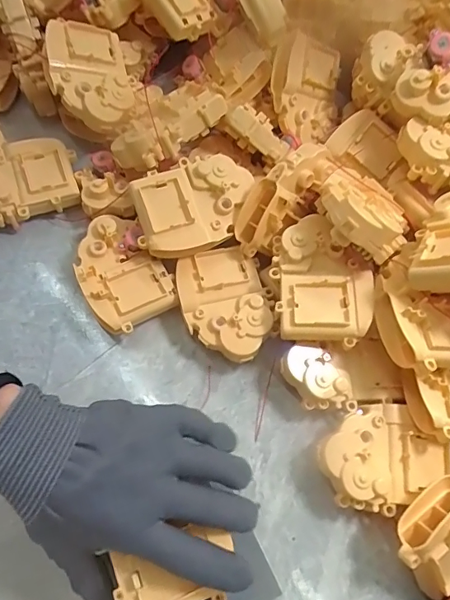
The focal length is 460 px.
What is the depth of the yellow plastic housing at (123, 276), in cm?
38.3
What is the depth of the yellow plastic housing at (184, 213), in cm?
37.8
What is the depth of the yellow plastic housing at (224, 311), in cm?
37.8
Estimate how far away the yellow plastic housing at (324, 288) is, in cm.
35.3
